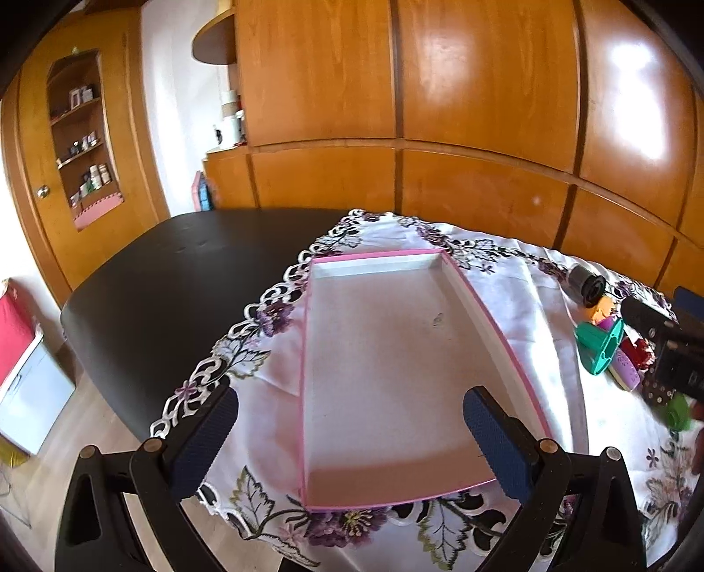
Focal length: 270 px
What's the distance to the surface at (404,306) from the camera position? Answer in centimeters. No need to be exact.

approximately 32 cm

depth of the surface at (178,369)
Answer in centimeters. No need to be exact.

approximately 26 cm

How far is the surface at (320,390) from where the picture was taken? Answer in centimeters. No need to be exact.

approximately 24 cm

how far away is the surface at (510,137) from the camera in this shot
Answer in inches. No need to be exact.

approximately 15 in

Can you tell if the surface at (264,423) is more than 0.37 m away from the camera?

nope

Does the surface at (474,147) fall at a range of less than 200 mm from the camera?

nope

